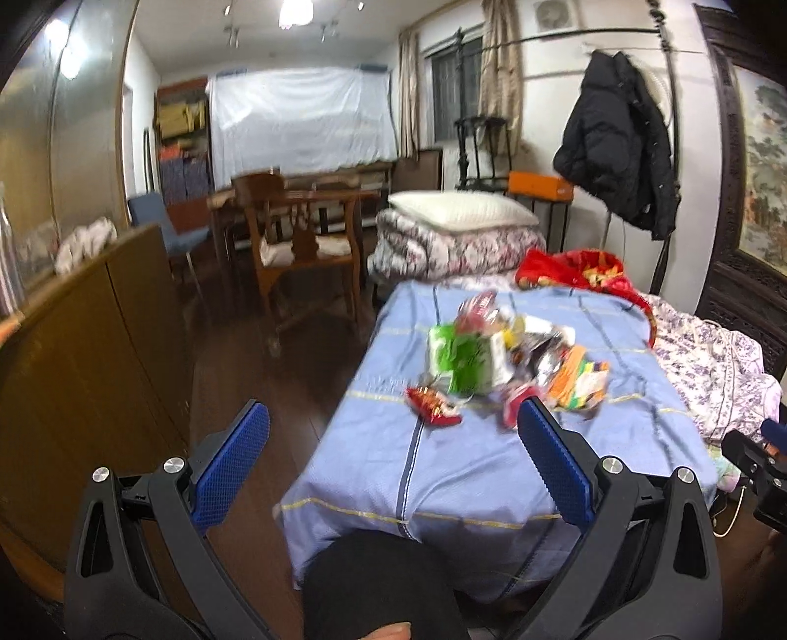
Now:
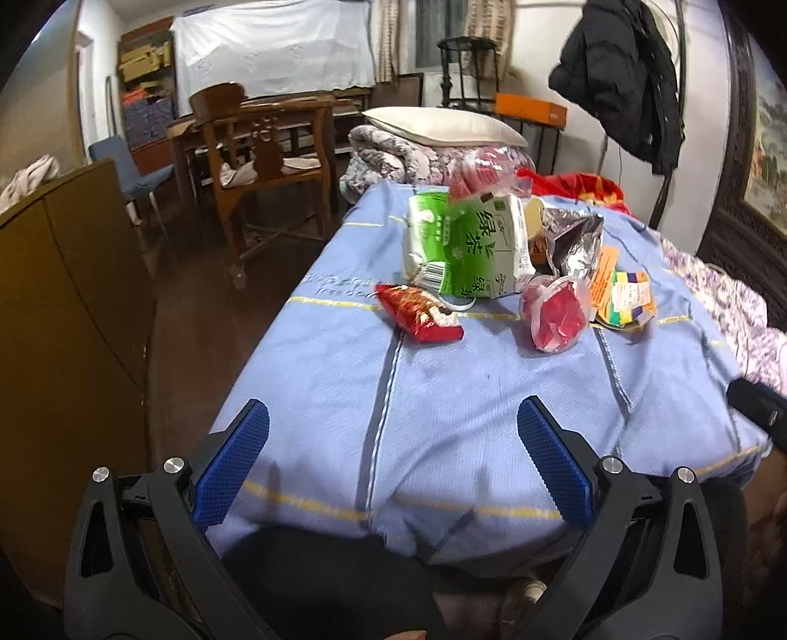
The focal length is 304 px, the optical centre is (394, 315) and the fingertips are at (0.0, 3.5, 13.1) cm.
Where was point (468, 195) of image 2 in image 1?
[467, 332]
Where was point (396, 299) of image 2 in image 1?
[419, 398]
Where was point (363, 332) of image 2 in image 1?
[399, 417]
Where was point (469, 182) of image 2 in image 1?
[468, 324]
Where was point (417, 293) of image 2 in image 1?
[433, 394]
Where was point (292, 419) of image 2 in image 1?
[356, 469]
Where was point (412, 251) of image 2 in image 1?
[431, 368]
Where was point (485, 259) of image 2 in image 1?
[478, 370]
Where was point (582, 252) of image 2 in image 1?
[546, 362]
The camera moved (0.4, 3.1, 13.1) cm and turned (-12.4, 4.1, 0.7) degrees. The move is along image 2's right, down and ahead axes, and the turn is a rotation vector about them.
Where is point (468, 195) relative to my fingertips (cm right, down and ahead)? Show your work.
Match in image 1: (467, 332)
Lens distortion: too large to triangulate
Estimated depth: about 20.0 cm
Right of the camera: about 5.3 cm
Down from the camera: about -8.5 cm
Offset = (right, down, depth) - fingertips = (5.3, -8.5, 20.0) - (0.0, 3.5, 13.1) = (5.3, -12.0, 6.9) cm
Is that point where the fingertips would close? no
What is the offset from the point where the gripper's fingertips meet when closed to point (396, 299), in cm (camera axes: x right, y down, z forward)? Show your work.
Match in image 1: (419, 398)
Lens distortion: too large to triangulate
Estimated depth: about 21.4 cm
Right of the camera = (x - centre x) * depth / focal length = (396 - 394) * 21.4 / 304 = 0.1 cm
Down from the camera = (y - centre y) * depth / focal length = (299 - 315) * 21.4 / 304 = -1.1 cm
Offset = (right, down, depth) - fingertips = (0.1, -1.1, 21.4) - (0.0, 3.5, 13.1) = (0.1, -4.6, 8.3) cm
Is that point where the fingertips would close? no
